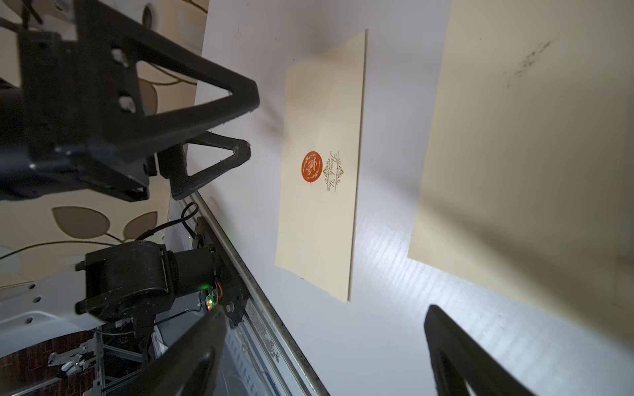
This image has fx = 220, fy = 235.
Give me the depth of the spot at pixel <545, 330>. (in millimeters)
116 millimeters, roughly.
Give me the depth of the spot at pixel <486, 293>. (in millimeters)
132 millimeters, roughly.
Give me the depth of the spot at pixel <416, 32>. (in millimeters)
158 millimeters, roughly.
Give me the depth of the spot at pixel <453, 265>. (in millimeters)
144 millimeters, roughly.
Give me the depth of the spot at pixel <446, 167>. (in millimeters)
145 millimeters, roughly.
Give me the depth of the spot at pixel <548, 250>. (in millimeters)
114 millimeters, roughly.
